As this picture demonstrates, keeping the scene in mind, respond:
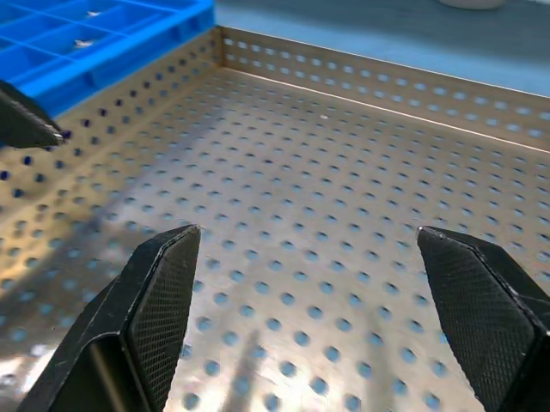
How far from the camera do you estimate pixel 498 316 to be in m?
0.066

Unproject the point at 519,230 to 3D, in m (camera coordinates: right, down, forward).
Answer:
(0.150, 0.013, 0.202)

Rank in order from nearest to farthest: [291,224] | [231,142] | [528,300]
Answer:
[528,300] < [291,224] < [231,142]

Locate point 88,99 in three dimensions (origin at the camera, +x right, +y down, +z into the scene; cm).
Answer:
(-12.3, -7.4, 23.1)

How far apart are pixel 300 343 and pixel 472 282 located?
0.101m

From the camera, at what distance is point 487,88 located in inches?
10.13

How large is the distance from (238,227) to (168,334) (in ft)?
0.436

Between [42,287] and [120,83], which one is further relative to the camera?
[120,83]

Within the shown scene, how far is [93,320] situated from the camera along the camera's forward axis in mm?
60

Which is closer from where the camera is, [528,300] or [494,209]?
[528,300]

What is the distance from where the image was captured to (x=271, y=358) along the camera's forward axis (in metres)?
0.155

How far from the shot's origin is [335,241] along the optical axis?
198 millimetres

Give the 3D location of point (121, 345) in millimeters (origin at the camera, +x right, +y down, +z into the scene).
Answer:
(-25, 23, 57)

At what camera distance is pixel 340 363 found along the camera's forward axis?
153 millimetres

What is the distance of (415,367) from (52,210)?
0.224 m

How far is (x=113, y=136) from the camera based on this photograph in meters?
0.260

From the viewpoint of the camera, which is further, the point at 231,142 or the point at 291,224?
the point at 231,142

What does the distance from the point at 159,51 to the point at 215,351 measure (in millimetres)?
232

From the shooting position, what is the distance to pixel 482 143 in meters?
0.256

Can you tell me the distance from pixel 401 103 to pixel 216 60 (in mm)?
183

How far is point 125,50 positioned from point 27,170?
10.5cm

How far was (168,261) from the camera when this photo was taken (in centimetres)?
7.6

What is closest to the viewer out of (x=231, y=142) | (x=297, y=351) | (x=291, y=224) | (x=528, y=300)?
(x=528, y=300)
